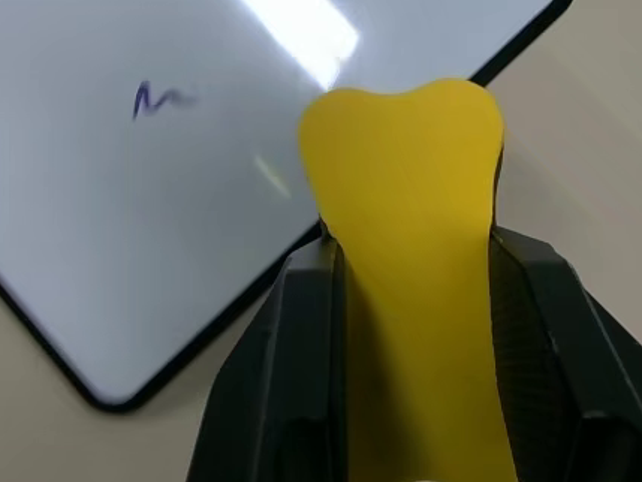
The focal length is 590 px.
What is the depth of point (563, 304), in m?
0.072
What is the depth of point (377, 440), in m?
0.092
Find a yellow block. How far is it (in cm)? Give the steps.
Position in the image: (401, 166)
Endpoints: (399, 95), (414, 481)
Apparent size = sqrt((414 - 399)^2 + (481 - 95)^2) = 386 px
True size ≈ 6.5 cm
Distance = focal length * true size / apparent size = 590 * 6.5 / 386 = 9.9 cm
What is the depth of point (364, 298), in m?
0.094
